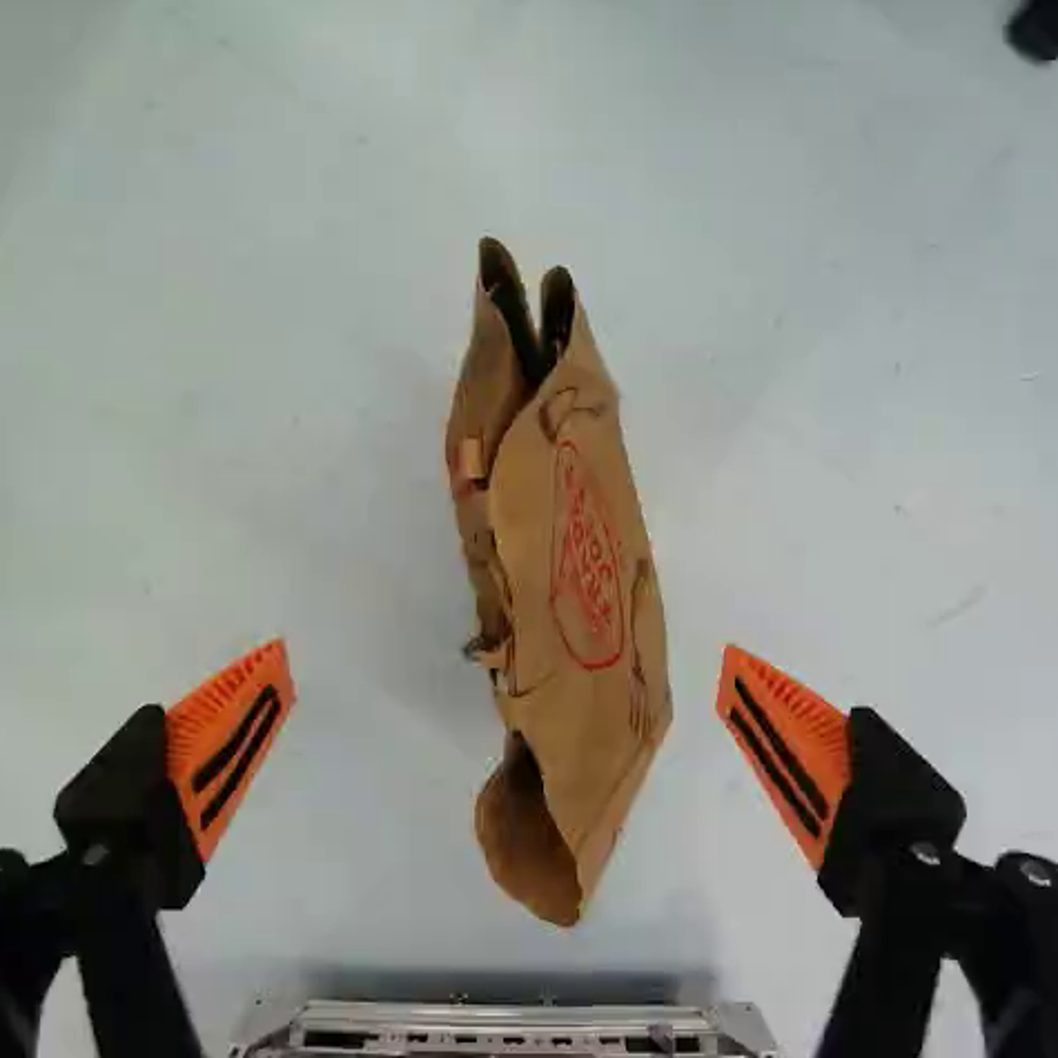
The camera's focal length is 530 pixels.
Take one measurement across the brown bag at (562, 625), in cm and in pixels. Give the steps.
True size ~ 32.0 cm
Edges: (538, 331), (585, 904)
Apparent size = sqrt((585 - 538)**2 + (904 - 331)**2) = 575 px
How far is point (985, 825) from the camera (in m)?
0.607
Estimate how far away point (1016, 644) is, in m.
0.593
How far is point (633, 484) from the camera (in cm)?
57.0
